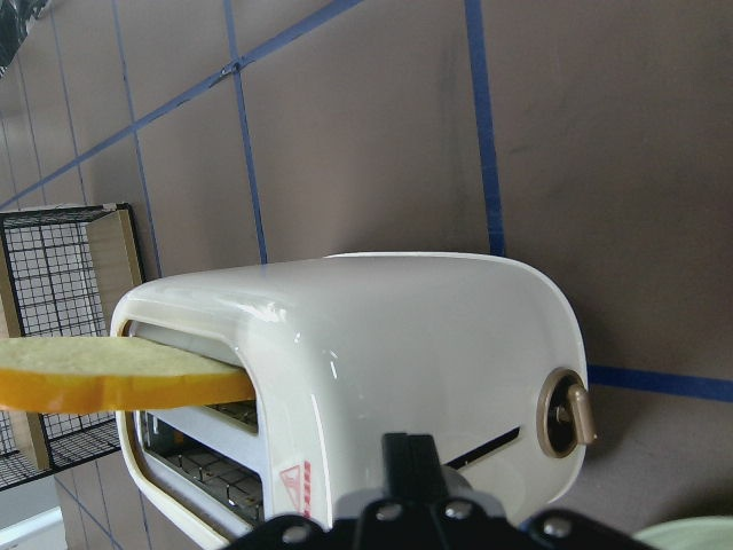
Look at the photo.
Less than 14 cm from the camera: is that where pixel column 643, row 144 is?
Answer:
No.
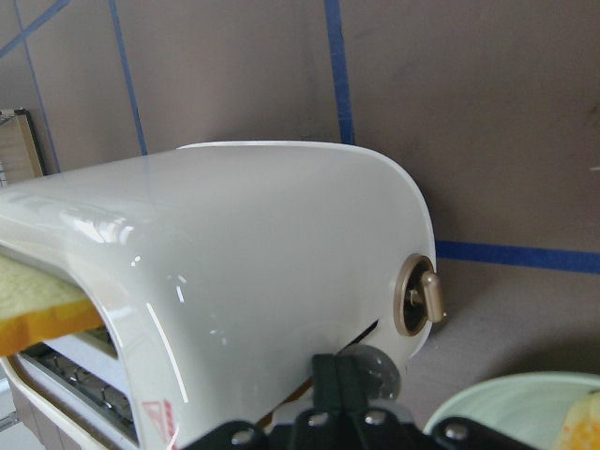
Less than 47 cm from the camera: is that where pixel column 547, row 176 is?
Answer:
Yes.
